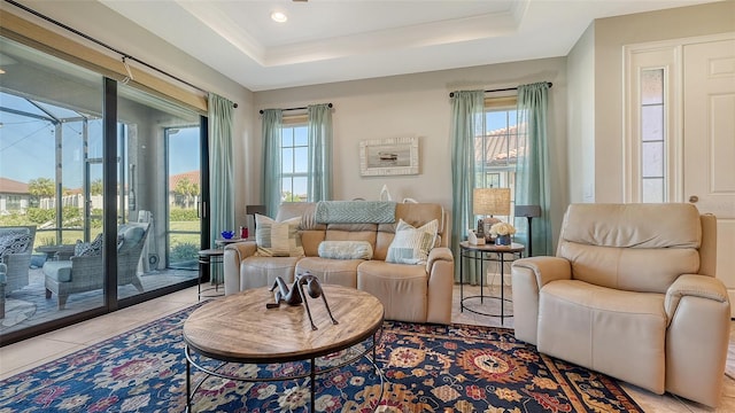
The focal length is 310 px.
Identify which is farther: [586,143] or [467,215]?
[467,215]

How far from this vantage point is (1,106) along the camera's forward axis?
2.18 meters

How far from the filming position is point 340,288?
198 cm

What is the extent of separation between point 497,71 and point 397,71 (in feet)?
3.86

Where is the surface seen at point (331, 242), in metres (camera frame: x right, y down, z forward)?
(-0.36, 0.36, 3.11)

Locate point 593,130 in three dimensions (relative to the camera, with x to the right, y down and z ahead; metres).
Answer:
(2.08, -0.70, 2.88)

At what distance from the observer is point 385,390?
1.60 meters

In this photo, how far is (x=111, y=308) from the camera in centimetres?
279

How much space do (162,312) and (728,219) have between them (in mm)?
4871

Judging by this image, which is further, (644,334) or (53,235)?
(53,235)

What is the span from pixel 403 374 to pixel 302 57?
3.42 m

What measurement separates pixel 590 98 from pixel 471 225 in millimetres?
1692

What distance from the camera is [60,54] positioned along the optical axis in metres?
2.34

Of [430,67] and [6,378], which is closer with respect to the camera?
[6,378]

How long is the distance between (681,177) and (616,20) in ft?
4.87

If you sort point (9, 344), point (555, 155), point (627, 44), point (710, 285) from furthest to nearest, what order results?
point (555, 155) → point (627, 44) → point (9, 344) → point (710, 285)

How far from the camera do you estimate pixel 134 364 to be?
187cm

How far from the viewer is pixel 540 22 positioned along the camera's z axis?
2854 mm

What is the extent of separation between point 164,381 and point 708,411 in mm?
2705

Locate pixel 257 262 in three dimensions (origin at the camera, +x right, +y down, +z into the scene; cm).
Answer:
(-103, 52, 295)

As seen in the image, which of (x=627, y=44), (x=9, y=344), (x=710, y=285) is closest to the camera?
(x=710, y=285)

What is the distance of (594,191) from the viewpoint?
287 centimetres

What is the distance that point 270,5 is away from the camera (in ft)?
9.53
